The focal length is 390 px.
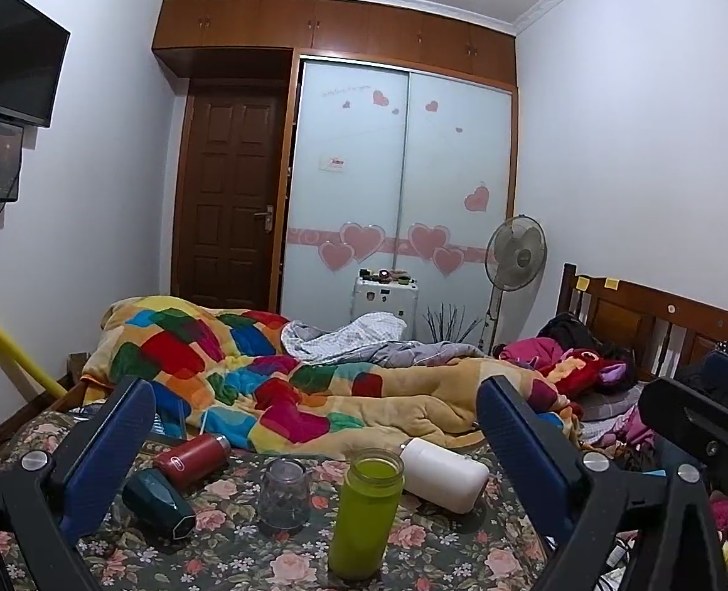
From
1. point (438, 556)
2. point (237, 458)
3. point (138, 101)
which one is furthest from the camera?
point (138, 101)

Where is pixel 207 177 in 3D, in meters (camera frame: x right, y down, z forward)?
(-1.213, -0.918, 2.742)

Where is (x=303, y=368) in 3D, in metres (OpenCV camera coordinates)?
(-0.175, 0.216, 1.115)

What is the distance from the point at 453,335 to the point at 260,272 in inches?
60.11

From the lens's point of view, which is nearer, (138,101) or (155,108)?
(138,101)

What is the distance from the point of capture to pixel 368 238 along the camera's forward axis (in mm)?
2398

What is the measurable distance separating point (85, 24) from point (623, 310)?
273.6 cm

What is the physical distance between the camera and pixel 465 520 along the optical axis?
0.485 meters

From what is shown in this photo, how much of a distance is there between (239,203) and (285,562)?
2.785m

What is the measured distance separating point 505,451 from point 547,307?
2160mm

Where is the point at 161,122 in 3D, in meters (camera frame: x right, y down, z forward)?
(-1.489, -1.294, 2.383)

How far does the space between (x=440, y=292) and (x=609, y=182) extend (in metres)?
1.298

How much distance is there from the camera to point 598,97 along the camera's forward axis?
1.468m

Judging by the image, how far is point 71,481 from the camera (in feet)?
0.201

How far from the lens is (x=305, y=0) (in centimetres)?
198.2

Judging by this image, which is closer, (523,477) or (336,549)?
(523,477)

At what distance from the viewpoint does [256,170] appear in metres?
2.781

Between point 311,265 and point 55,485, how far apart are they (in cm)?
235.9

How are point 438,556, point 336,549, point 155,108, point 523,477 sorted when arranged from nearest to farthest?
point 523,477 → point 336,549 → point 438,556 → point 155,108

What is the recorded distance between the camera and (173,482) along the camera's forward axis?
44.1cm

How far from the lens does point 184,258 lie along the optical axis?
2845mm

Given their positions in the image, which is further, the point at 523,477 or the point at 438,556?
the point at 438,556

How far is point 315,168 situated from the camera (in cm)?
227.8
